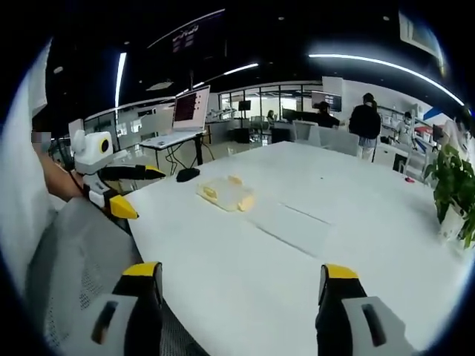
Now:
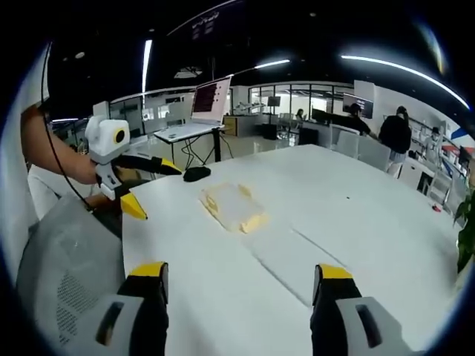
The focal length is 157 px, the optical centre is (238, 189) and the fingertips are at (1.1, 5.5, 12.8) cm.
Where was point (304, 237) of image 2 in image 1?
[293, 209]
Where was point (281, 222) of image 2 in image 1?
[271, 199]
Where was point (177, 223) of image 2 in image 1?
[181, 212]
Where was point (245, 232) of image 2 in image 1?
[242, 210]
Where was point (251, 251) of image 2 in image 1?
[252, 222]
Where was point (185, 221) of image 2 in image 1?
[187, 210]
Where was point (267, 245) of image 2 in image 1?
[263, 217]
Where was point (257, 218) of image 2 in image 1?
[251, 198]
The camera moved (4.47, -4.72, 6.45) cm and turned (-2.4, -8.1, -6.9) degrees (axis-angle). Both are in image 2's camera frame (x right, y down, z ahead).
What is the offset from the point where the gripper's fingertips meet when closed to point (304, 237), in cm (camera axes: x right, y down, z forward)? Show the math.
Same point in image 1: (293, 209)
Lens distortion: too large to triangulate
Depth ≈ 28.8 cm
Right of the camera ≈ 13.5 cm
Down from the camera ≈ 9.8 cm
Offset = (right, down, depth) - fingertips = (13.5, 9.8, 28.8) - (1.1, 5.5, 12.8) = (12.4, 4.3, 16.0) cm
Between the fingers? no
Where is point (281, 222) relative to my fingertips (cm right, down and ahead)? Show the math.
Same point in image 1: (271, 199)
Lens distortion: small
Without the rotation = (271, 199) rotated by (2.4, 8.1, 6.9) degrees = (294, 198)
Disparity in y = 198 - 222 = -24 px
Pixels from centre = 198 - 189 = 9 px
Depth = (focal length × move down - pixels from centre × move ahead) / disparity = (157 × (-4.72) - 9 × 6.45) / (-24) = (-741.04 - 58.05) / (-24) = -799.09 / (-24) = 33.3 cm
Right of the camera ≈ 9.6 cm
Down from the camera ≈ 7.2 cm
Offset = (right, down, depth) - fingertips = (9.6, 7.2, 33.3) - (1.1, 5.5, 12.8) = (8.5, 1.7, 20.5) cm
Between the fingers? no
